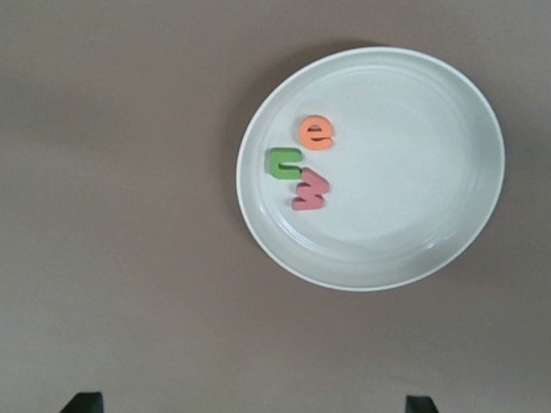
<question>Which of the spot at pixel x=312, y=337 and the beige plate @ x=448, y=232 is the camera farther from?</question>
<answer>The spot at pixel x=312, y=337</answer>
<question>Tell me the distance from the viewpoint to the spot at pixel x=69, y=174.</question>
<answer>41.7 cm</answer>
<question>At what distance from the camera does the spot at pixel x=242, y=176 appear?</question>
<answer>38.2 cm</answer>
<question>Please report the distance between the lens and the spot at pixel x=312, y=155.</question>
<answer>39.4 cm</answer>
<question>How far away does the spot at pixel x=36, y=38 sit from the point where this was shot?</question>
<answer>36.9 cm</answer>
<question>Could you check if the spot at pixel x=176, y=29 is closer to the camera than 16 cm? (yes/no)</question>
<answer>No</answer>
